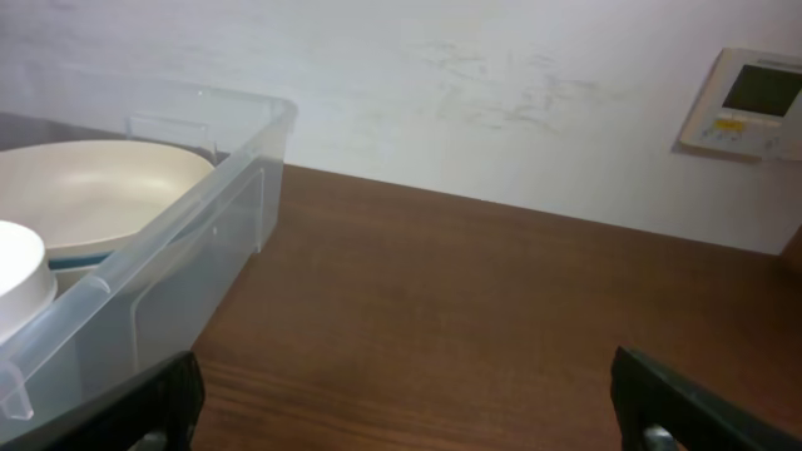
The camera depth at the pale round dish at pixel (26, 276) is 6.3 inches.
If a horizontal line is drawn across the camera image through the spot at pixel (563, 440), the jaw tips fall above it.
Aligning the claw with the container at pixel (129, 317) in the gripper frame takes 5.3 inches left and 2.2 inches down.
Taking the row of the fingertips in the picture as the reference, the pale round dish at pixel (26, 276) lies above it.
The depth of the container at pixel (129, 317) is 7.9 inches.
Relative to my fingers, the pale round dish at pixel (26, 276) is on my left.
